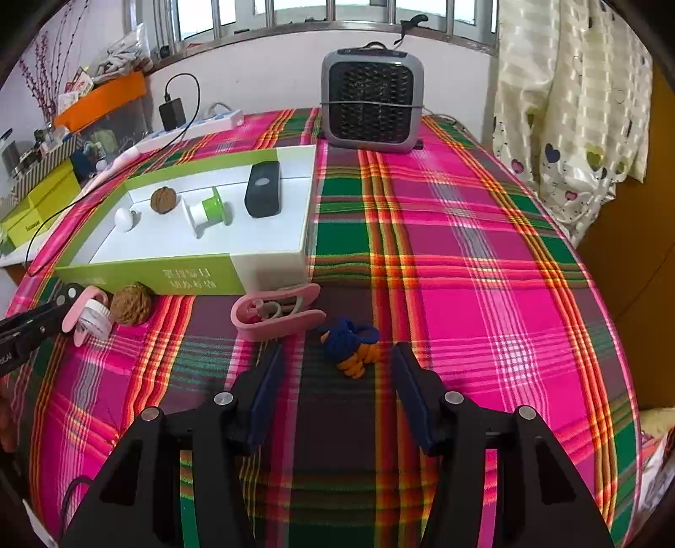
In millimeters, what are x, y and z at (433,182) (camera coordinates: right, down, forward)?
(101, -104, 241)

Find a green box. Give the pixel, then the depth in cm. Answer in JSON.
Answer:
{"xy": [148, 278], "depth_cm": 13.7}

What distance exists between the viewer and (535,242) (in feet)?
0.604

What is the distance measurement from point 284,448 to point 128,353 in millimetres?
118

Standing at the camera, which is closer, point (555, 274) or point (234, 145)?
point (555, 274)

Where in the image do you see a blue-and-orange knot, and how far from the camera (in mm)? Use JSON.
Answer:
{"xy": [350, 344], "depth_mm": 119}

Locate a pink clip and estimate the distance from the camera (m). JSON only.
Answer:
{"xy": [276, 316], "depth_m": 0.130}

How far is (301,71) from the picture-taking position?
0.452m

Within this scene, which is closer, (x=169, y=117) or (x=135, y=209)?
(x=135, y=209)

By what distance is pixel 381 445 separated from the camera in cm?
9.9

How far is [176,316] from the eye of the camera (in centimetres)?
14.3

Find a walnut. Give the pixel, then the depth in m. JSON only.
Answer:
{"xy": [163, 200], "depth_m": 0.206}

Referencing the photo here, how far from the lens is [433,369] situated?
0.121m

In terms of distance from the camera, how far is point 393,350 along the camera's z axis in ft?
0.361

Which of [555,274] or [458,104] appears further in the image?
[458,104]

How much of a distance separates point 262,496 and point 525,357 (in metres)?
0.157

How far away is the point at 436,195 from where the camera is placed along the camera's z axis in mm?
225

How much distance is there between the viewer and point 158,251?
7.15 inches

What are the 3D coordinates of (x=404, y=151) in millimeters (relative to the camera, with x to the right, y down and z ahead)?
(84, -159, 279)

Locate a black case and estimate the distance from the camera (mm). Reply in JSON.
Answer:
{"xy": [263, 190], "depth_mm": 189}

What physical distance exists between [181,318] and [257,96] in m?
0.603

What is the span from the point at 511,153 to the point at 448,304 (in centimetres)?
64.1

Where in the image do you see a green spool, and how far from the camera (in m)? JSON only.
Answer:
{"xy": [208, 213], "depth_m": 0.178}
